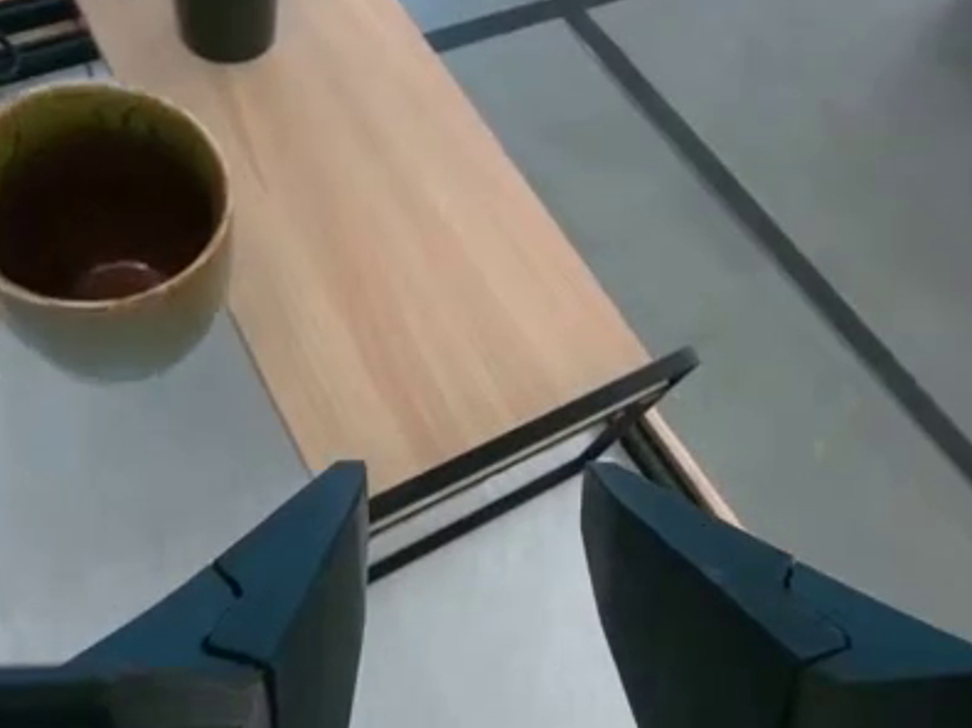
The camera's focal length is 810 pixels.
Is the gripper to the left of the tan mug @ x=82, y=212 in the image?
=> no
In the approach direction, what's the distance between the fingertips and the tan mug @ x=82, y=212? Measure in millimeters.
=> 255
